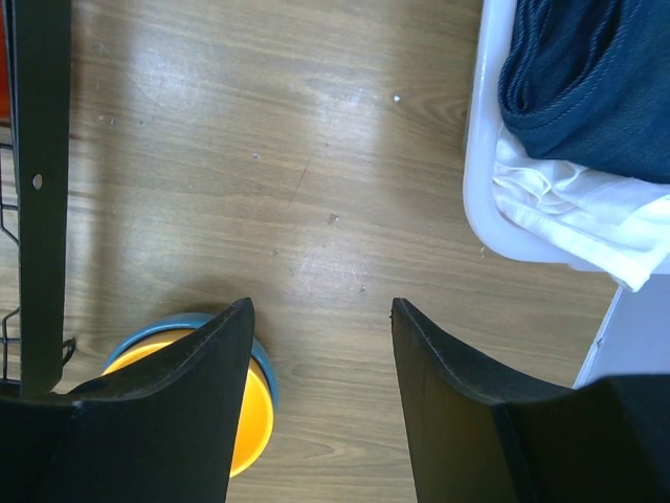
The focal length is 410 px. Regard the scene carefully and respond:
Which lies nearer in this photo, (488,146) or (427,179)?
(488,146)

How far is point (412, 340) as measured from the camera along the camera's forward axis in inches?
4.23

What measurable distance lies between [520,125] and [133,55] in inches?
8.89

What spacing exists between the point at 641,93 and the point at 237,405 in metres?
0.207

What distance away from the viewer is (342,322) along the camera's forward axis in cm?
31.9

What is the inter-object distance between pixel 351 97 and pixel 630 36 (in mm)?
151

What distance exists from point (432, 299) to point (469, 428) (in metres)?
0.263

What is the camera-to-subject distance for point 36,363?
0.803ft

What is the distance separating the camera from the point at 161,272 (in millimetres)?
292

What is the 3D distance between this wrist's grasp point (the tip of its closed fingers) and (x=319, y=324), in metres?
0.172

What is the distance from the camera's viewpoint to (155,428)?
2.73 inches

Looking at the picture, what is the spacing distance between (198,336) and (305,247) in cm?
19.4

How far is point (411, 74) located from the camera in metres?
0.268

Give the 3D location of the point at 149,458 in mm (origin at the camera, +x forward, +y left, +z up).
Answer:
(67, 31, -34)

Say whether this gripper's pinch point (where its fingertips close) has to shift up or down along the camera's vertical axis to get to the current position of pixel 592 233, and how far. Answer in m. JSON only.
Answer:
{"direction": "up", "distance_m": 0.029}

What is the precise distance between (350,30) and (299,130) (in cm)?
6.9

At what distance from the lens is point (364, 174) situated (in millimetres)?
285

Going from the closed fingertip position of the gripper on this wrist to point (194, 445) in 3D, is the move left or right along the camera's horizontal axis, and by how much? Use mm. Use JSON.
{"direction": "left", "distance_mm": 25}

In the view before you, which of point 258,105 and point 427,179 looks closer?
point 258,105

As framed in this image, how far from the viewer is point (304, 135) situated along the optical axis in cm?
27.3

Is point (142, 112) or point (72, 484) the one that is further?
point (142, 112)

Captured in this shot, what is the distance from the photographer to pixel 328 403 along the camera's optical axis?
0.341 m

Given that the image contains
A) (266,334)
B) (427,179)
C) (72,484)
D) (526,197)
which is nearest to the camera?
(72,484)

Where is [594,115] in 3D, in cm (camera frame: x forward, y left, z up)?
(18.4, -11.6, 6.3)

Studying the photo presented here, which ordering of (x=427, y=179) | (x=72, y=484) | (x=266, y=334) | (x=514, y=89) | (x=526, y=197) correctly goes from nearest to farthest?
(x=72, y=484) → (x=514, y=89) → (x=526, y=197) → (x=427, y=179) → (x=266, y=334)

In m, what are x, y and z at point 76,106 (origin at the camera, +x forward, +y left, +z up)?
(0.253, 0.162, 0.092)

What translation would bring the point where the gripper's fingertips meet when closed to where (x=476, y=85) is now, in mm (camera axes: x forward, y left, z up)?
(25, -65, 91)
